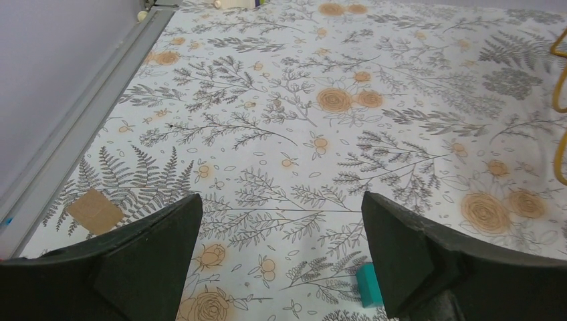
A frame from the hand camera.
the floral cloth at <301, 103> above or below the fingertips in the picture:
above
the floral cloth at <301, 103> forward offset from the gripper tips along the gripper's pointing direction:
0.177 metres
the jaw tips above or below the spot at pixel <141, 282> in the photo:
above
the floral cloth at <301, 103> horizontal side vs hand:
right
